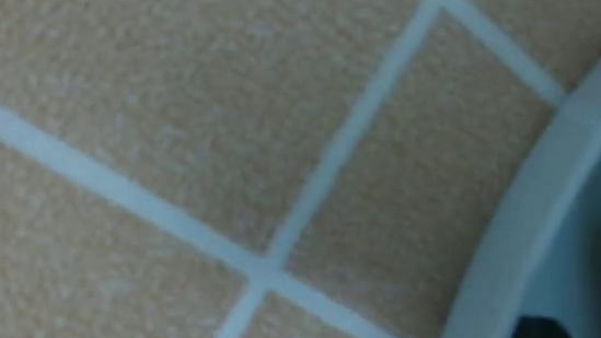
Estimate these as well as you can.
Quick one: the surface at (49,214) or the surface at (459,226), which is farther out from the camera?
surface at (459,226)
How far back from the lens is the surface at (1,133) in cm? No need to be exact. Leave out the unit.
10
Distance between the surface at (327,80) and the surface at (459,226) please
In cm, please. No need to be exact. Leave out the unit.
3
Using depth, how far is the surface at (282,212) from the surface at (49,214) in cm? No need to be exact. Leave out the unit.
3
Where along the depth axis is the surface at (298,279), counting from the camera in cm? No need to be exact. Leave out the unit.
12
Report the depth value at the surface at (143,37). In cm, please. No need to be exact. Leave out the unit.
11
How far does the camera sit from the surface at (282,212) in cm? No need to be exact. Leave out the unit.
12
